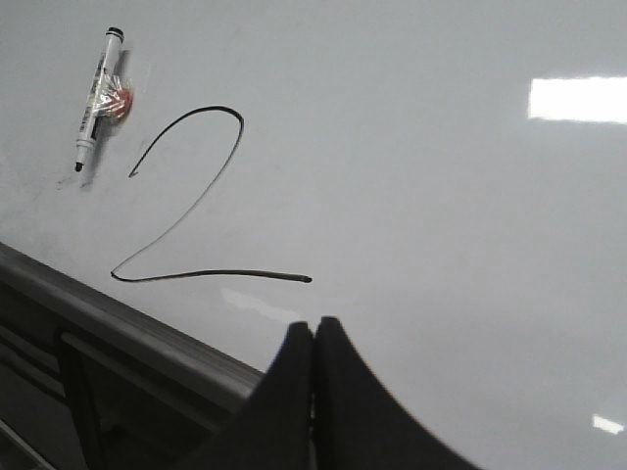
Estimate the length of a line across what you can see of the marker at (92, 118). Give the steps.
Real size ≈ 13.3 cm
Edges: (78, 170), (117, 28)
Size in the image = √((117 - 78)² + (170 - 28)²) = 147 px
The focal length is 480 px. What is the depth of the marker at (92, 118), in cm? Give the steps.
Depth = focal length × real size / size in the image = 480 × 13.3 / 147 = 43.4 cm
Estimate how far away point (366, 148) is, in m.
0.310
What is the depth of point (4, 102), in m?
0.515
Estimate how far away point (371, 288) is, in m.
0.283
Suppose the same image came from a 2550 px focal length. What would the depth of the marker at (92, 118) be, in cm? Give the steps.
Depth = focal length × real size / size in the image = 2550 × 13.3 / 147 = 230.7 cm
